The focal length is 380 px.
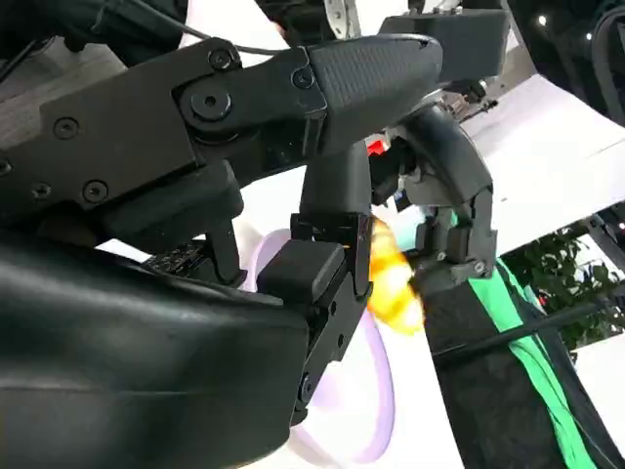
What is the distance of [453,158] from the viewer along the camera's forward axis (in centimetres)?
18.8
